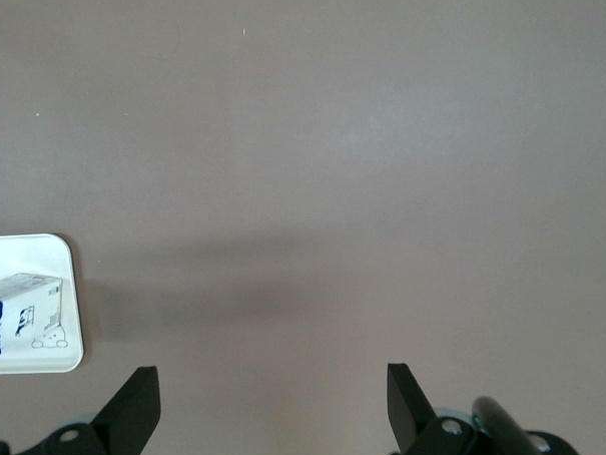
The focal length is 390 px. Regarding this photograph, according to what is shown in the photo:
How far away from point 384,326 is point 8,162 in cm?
61.3

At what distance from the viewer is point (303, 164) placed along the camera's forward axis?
55.0 cm

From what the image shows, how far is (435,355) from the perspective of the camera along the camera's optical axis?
1.891 feet

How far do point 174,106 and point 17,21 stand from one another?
0.255 meters

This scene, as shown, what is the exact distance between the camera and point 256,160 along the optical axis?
0.553 meters

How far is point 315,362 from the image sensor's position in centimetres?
58.8

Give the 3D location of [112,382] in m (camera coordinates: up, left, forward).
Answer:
(-0.248, 0.305, 0.611)

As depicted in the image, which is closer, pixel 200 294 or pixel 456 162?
pixel 456 162

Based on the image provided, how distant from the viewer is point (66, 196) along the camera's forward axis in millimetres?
574

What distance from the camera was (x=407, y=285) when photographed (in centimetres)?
56.4

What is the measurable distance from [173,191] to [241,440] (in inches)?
15.98

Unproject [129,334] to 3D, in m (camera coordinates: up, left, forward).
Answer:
(-0.167, 0.271, 0.598)

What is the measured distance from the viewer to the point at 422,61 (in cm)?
52.3

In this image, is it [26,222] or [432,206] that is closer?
[432,206]

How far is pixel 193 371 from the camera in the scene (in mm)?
601

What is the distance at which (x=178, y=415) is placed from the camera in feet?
2.009

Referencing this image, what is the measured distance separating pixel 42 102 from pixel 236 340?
453 mm

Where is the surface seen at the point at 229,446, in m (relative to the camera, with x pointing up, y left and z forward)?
(-0.352, 0.118, 0.615)

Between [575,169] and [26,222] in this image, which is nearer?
[575,169]

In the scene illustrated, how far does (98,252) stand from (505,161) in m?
0.605

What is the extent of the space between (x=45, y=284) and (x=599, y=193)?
31.43 inches
